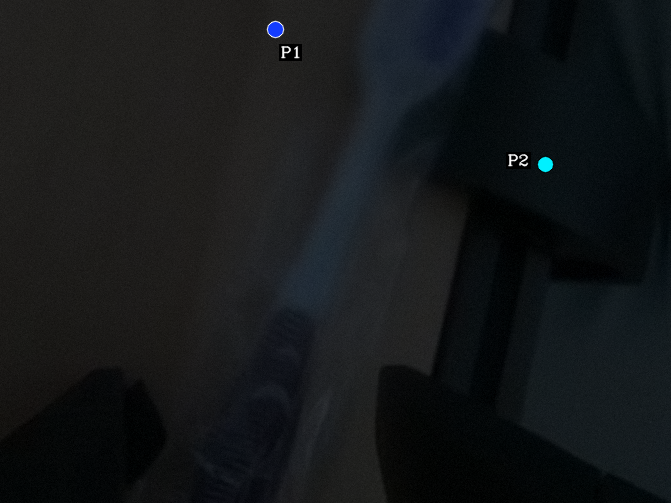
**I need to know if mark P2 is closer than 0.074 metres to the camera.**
nope

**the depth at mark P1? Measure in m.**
0.12

